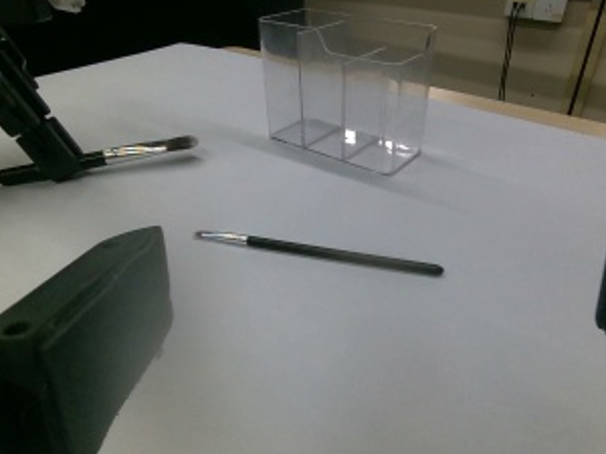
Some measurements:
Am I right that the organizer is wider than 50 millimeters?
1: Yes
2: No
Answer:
1
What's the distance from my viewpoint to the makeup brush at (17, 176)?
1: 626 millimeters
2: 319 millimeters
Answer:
2
